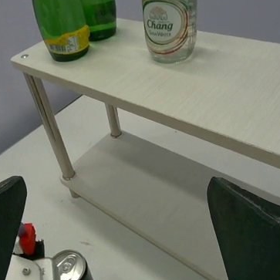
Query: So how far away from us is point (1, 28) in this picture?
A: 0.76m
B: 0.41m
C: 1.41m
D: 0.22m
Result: A
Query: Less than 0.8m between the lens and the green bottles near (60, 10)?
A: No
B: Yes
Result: B
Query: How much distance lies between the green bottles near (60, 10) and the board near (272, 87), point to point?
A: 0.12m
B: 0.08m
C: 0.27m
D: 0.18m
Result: C
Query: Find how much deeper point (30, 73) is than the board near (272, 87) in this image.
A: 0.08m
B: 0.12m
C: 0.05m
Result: B
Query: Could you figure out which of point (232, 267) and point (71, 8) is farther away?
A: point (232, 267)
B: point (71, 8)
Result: B
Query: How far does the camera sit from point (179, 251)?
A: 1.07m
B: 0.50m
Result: B
